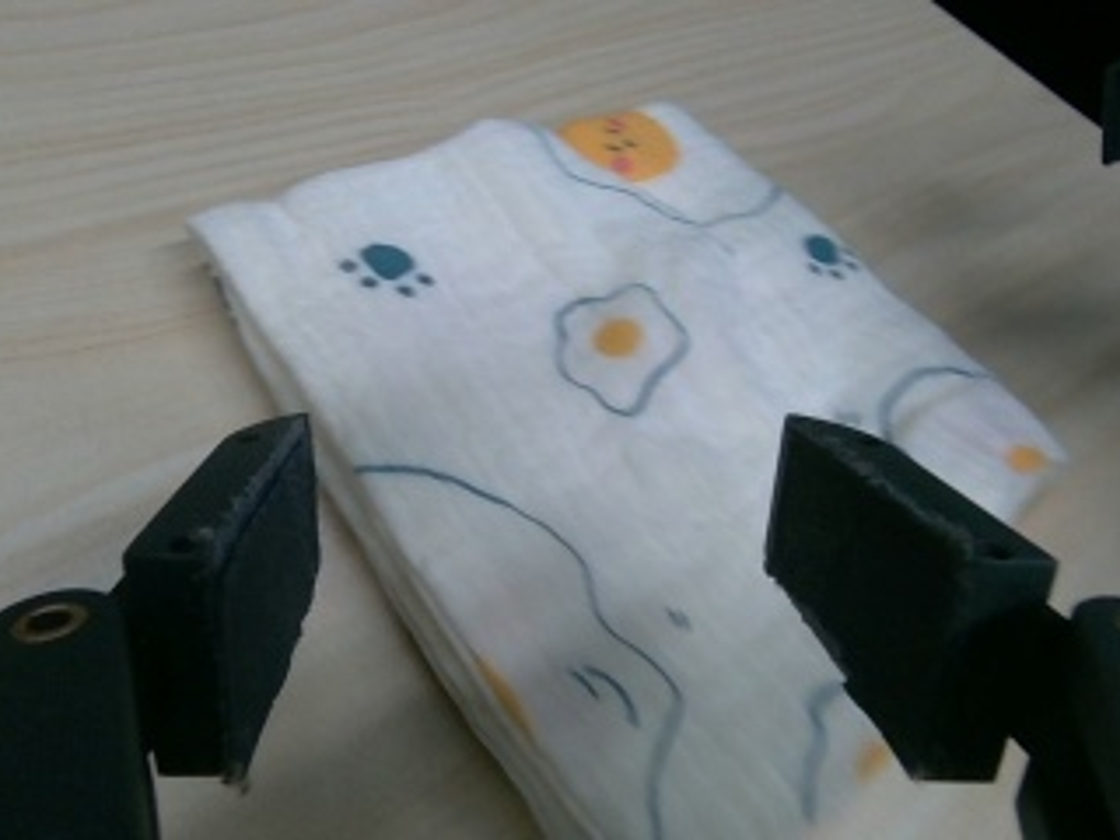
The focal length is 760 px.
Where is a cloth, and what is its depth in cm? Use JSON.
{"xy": [547, 309], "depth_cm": 16.0}
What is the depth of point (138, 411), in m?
0.142
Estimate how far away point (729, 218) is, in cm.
19.6
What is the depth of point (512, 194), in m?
0.177
